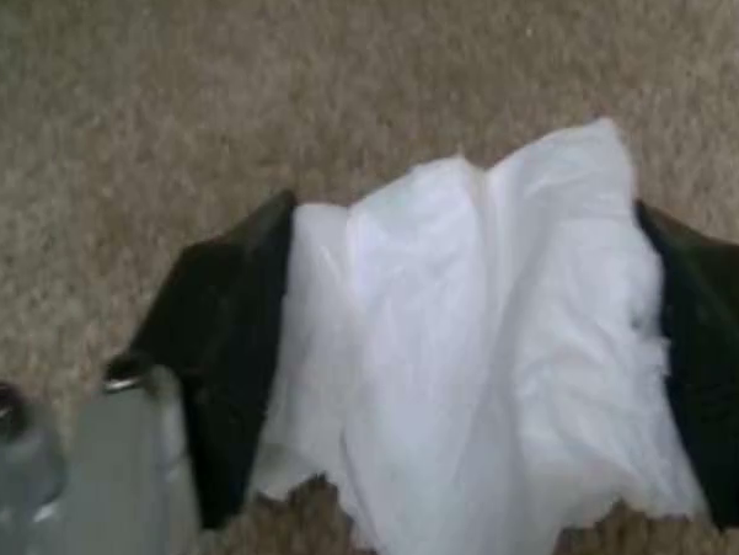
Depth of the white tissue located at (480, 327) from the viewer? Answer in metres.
Its depth is about 0.114 metres.
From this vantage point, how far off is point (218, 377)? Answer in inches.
3.5 inches from the camera.
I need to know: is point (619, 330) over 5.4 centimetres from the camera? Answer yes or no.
Yes.
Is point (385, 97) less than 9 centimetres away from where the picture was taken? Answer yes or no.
No.
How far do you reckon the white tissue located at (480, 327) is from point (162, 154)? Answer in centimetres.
Roughly 8.3 centimetres in a straight line.
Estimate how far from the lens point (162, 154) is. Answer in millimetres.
It's about 146 millimetres away.
